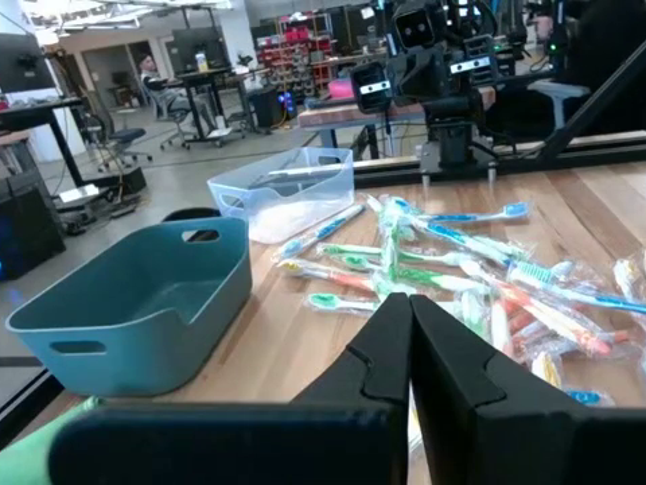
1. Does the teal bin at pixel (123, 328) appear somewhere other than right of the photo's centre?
Yes
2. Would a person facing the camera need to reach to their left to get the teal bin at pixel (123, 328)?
No
